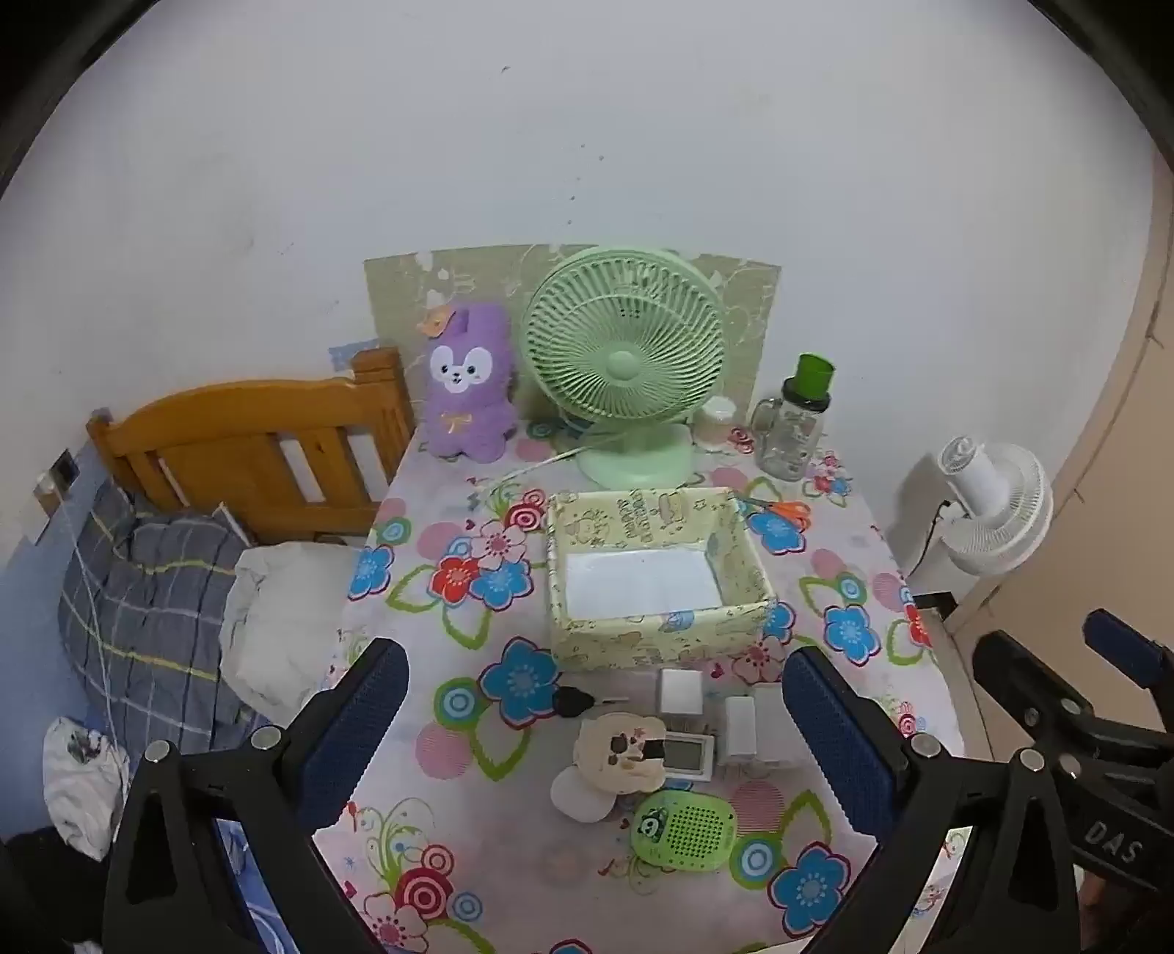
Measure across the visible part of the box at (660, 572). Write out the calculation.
Physical size ≈ 17.9 cm
Endpoints: (657, 491), (664, 663)
Size in the image = √((664 − 657)² + (663 − 491)²) = 172 px
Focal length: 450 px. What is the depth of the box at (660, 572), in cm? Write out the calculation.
Distance from the camera = focal length × physical size / size in the image = 450 × 17.9 / 172 = 46.8 cm
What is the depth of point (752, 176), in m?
0.455
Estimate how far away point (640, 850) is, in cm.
30.2
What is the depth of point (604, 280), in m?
0.382
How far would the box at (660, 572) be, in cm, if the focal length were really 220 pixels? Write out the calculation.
Distance from the camera = focal length × physical size / size in the image = 220 × 17.9 / 172 = 22.9 cm
